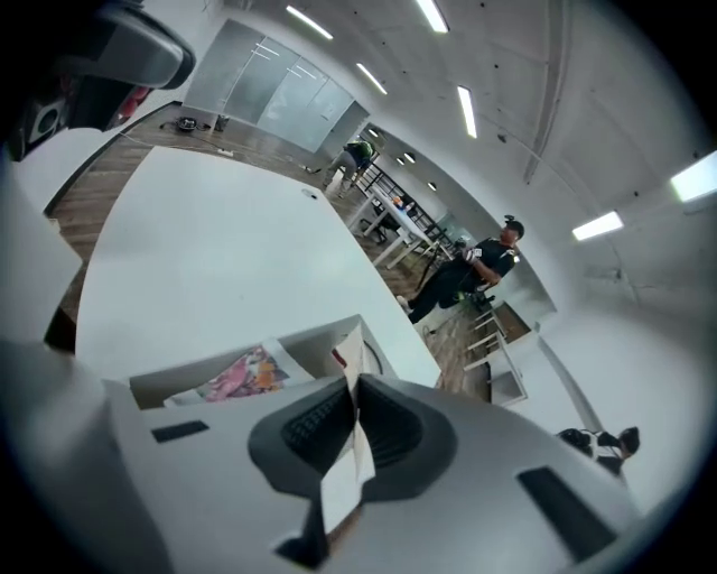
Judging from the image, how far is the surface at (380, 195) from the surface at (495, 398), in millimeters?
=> roughly 3767mm
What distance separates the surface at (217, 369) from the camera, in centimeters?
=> roughly 13.7cm
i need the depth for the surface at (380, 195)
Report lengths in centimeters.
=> roughly 198.9cm
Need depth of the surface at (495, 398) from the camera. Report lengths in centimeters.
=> roughly 219.4cm
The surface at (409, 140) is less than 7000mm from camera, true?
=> yep
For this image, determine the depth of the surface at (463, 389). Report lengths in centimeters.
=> roughly 197.6cm
